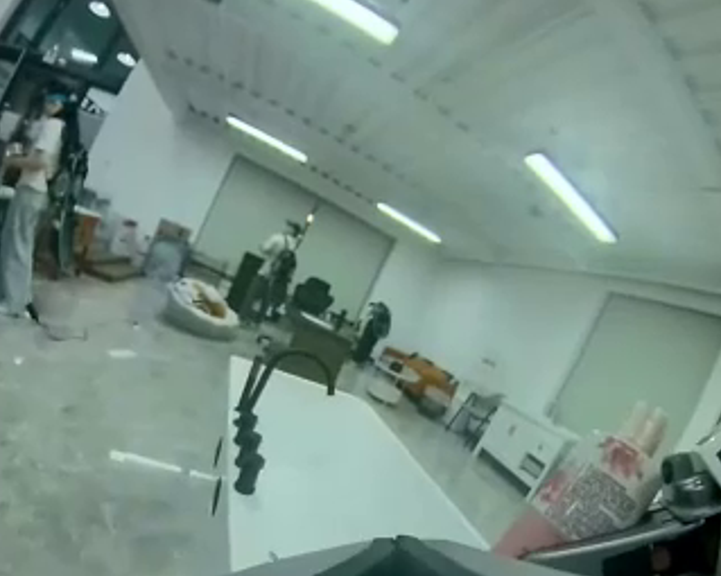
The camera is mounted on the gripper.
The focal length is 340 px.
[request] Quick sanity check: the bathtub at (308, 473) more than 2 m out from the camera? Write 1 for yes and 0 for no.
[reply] 0
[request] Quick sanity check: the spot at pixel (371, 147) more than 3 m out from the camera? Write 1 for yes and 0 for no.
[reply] 1
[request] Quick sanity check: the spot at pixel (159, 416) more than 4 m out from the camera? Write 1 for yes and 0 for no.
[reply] 0
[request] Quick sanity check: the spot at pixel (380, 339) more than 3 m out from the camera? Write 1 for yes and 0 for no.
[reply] 1
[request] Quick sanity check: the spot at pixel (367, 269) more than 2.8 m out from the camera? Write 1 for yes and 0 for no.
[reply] 1
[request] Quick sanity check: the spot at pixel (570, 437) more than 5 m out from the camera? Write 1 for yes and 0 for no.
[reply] 0
